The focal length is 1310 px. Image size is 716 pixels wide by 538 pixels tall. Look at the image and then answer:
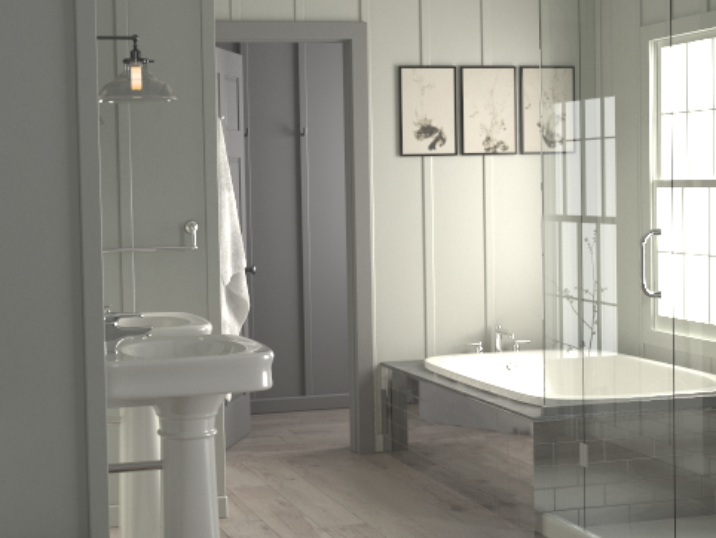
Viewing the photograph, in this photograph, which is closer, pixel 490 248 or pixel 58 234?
pixel 58 234

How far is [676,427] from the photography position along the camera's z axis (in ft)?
14.3

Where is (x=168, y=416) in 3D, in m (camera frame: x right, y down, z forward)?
(-0.58, 0.45, 3.96)

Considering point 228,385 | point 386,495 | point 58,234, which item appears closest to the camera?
point 58,234

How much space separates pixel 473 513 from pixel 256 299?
271 centimetres

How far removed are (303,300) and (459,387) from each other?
86.3 inches

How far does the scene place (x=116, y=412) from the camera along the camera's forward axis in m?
5.32

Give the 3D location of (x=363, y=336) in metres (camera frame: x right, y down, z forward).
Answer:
(0.02, 0.34, 6.73)

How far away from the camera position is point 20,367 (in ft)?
11.3

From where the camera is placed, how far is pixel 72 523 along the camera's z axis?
353 cm

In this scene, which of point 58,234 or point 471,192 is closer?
point 58,234

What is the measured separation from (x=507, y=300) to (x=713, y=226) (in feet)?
9.56

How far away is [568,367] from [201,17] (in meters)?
2.02

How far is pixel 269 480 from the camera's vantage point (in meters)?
6.17

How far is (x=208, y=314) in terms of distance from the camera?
5.42 metres

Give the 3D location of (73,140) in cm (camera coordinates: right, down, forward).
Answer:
(-76, -34, 347)

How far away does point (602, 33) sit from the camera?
4.70 metres

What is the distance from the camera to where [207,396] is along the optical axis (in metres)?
3.94

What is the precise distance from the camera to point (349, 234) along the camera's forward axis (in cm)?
674

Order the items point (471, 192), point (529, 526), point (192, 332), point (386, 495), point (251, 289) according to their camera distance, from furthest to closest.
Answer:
point (251, 289)
point (471, 192)
point (386, 495)
point (529, 526)
point (192, 332)

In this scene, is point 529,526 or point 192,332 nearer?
point 192,332

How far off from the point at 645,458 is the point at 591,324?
0.54m

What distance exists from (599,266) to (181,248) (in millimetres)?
1665
